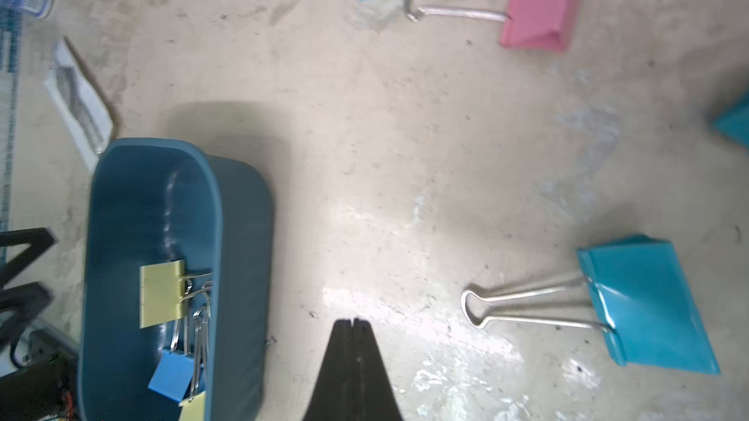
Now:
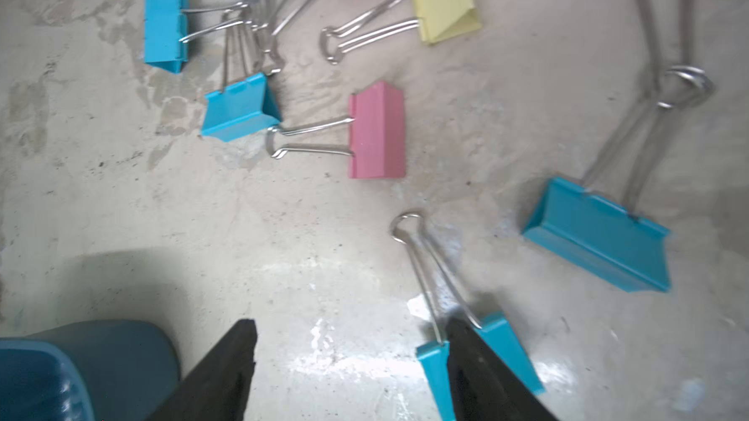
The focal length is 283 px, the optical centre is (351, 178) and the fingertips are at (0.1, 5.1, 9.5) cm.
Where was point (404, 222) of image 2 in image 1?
[552, 101]
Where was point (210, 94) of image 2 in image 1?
out of view
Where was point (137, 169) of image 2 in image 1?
[259, 24]
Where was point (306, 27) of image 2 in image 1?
out of view
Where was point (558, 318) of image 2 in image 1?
[730, 227]
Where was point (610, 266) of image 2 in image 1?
out of view
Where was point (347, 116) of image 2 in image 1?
out of view
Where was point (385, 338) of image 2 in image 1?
[498, 217]
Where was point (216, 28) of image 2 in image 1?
out of view
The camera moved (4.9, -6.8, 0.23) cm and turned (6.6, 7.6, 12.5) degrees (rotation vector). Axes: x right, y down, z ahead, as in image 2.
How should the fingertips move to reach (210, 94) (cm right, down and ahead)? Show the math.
Match in image 1: out of view, so can't triangulate
Depth by eye ≈ 20.6 cm
Right of the camera ≈ -10.3 cm
Down from the camera ≈ -5.7 cm
Offset = (right, down, depth) - fingertips = (-10.3, -5.7, 20.6) - (0.1, 5.1, 9.5) = (-10.4, -10.8, 11.1) cm
Between the fingers? no
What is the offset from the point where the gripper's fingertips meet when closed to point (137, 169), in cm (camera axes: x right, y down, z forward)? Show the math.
Match in image 1: (259, 24)
Lens distortion: small, but non-square pixels can throw off triangulation
Depth by eye ≈ 24.9 cm
Right of the camera = (x - centre x) × depth / focal length = (137 - 351) × 24.9 / 283 = -18.8 cm
Down from the camera = (y - centre y) × depth / focal length = (169 - 178) × 24.9 / 283 = -0.8 cm
Offset = (right, down, depth) - fingertips = (-18.8, -0.8, 24.9) - (0.1, 5.1, 9.5) = (-18.9, -5.9, 15.4) cm
Between the fingers? no
